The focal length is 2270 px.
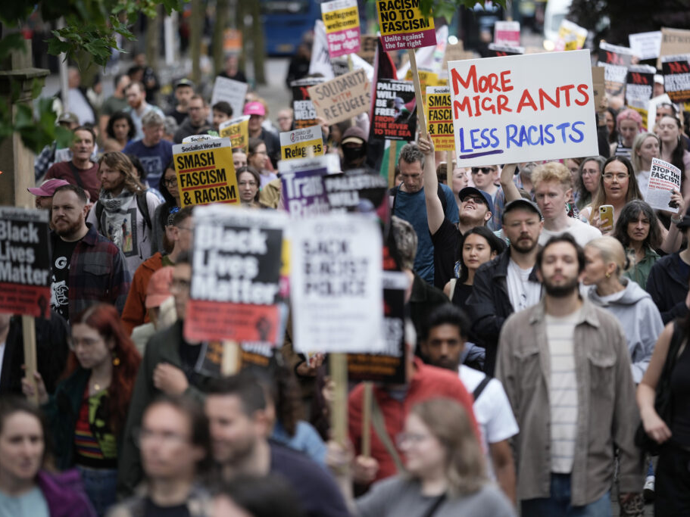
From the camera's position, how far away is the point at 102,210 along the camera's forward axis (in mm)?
18755

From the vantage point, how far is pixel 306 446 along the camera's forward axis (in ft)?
31.2

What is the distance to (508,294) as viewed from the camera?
13.3 metres

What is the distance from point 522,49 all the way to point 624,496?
20.9 meters

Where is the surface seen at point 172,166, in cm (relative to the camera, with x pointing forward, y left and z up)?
(1918, 146, 78)

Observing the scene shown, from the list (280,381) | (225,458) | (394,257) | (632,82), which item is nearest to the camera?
(225,458)

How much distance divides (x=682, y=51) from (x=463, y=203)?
769 inches

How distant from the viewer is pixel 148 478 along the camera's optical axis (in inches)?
334

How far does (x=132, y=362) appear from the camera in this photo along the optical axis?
11214 mm

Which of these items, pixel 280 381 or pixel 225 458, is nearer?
pixel 225 458

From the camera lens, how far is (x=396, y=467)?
32.7ft

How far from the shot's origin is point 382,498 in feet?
28.4

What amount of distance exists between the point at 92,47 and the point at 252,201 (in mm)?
4028

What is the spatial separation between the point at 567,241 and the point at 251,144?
14.0 m

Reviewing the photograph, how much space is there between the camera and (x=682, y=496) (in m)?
11.1

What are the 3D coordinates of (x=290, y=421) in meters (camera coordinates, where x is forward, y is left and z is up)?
(9.56, 0.23, -0.69)

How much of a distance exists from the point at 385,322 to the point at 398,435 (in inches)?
20.0

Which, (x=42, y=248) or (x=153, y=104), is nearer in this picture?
(x=42, y=248)

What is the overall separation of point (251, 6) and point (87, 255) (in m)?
56.3

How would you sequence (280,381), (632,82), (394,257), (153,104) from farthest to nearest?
(153,104)
(632,82)
(394,257)
(280,381)

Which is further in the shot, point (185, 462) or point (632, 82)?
point (632, 82)

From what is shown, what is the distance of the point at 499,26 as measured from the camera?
42.0 m

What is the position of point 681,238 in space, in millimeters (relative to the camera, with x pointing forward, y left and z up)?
(17650, -2619, 159)
